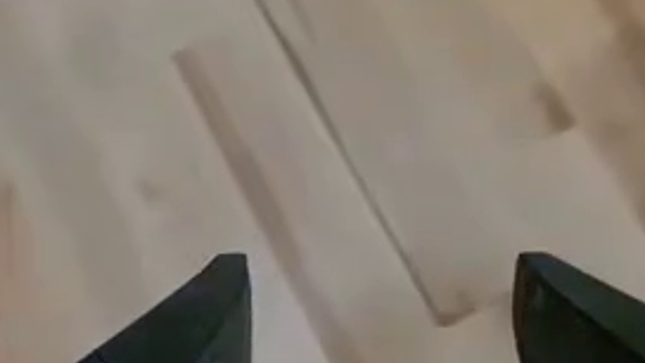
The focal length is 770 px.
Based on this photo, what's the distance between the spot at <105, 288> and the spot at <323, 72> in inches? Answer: 5.0 inches
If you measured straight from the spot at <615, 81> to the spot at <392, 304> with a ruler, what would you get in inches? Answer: 4.9 inches
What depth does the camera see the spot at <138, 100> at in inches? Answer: 13.1 inches
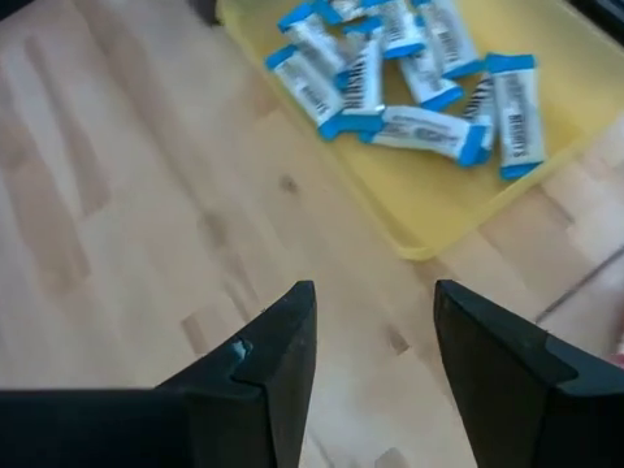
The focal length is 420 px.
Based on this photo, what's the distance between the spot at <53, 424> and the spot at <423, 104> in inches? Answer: 12.5 inches
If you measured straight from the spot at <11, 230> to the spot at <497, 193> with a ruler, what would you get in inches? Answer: 16.0 inches
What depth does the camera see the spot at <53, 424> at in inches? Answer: 1.5 inches
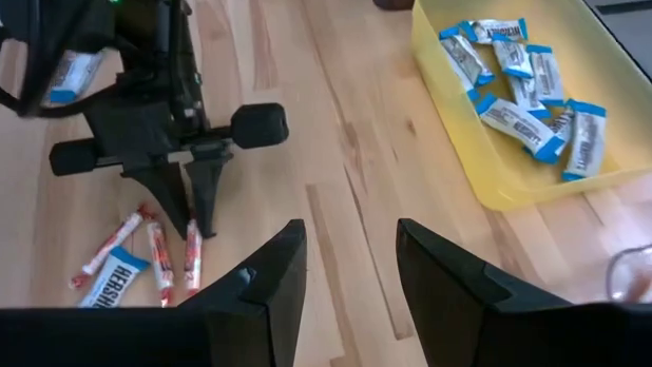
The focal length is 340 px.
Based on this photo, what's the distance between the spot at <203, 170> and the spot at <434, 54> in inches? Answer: 10.2 inches
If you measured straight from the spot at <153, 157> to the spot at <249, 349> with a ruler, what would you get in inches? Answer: 10.1 inches
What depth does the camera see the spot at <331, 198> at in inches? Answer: 13.2 inches
